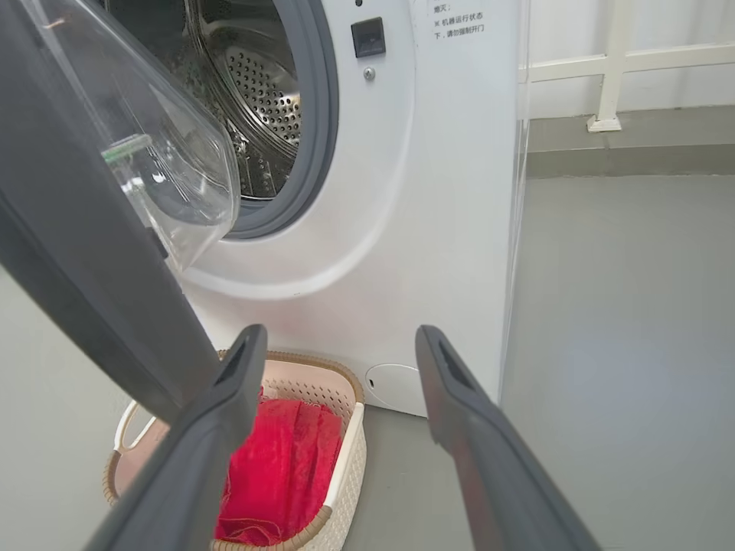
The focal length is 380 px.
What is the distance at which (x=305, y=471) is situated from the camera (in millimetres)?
398

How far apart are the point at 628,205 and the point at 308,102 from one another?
80.8cm

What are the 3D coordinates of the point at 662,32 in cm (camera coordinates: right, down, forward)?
(65.4, -53.9, 84.7)

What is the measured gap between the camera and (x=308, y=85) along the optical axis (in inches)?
11.00

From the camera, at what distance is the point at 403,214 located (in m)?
0.307

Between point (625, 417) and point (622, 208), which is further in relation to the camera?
point (622, 208)

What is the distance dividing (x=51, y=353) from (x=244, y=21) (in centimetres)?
81.6

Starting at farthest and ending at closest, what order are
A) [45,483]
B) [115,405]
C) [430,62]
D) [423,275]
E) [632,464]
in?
[115,405] → [45,483] → [632,464] → [423,275] → [430,62]

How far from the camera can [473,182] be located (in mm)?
273

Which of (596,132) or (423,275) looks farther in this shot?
(596,132)

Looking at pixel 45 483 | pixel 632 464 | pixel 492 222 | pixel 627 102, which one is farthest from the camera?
pixel 627 102

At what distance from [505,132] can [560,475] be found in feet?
1.273

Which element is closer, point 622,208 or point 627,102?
point 622,208

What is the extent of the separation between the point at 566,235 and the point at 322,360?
597mm

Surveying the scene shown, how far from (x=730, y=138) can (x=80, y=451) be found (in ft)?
4.621

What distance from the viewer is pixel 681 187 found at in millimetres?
848

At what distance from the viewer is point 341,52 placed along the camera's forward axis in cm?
26.2

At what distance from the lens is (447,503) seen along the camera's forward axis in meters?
0.426

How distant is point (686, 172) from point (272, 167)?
90.6cm

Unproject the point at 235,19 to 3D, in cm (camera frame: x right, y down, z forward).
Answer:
(-20.5, -40.2, 55.2)

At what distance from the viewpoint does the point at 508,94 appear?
232 millimetres

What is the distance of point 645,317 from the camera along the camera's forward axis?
0.598 metres

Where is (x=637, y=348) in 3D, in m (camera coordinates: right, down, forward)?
(0.381, 0.104, 0.556)
